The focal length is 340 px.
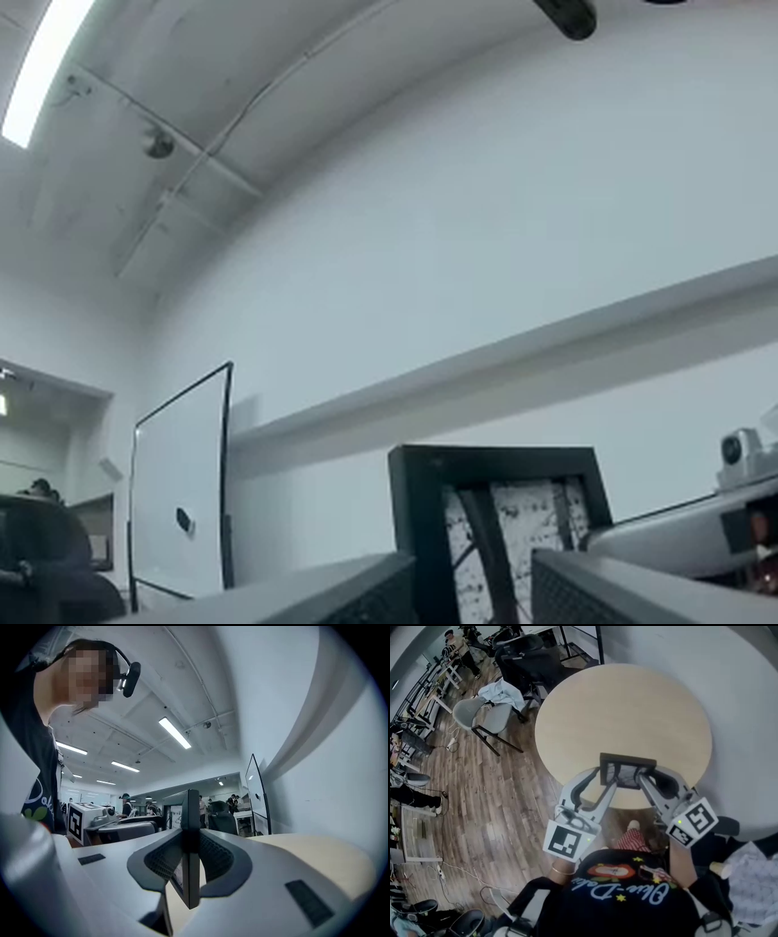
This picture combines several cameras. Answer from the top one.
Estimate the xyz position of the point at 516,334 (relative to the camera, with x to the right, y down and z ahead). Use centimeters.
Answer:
(31.0, 4.9, 80.3)

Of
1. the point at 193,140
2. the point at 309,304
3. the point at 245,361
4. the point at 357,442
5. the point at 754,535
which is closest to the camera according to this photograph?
the point at 754,535

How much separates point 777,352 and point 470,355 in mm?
783

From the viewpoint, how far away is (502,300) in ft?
2.862

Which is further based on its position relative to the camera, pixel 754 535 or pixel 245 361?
pixel 245 361

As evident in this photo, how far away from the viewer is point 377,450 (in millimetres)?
1099

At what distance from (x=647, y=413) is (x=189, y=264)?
333.5 cm

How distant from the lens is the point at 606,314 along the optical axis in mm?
713

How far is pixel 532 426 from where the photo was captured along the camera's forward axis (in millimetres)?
810

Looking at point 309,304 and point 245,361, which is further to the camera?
point 245,361

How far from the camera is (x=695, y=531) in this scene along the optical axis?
84mm

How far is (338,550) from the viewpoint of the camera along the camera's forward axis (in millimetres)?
1028

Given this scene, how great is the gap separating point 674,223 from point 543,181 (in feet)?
1.381

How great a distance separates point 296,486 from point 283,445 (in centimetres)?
19.9

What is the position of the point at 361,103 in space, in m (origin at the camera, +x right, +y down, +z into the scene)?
(-0.190, -1.193, 1.923)

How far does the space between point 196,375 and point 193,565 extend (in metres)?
1.097

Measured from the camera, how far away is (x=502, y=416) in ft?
2.869

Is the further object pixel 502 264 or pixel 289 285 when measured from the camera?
pixel 289 285

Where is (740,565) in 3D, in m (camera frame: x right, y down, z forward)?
(0.141, 0.099, 0.066)

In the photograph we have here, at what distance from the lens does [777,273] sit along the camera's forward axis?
509mm

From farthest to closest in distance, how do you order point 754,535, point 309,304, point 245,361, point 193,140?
point 193,140 > point 245,361 > point 309,304 > point 754,535

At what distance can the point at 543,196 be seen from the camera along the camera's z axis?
3.120ft

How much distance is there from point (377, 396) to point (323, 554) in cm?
63.8
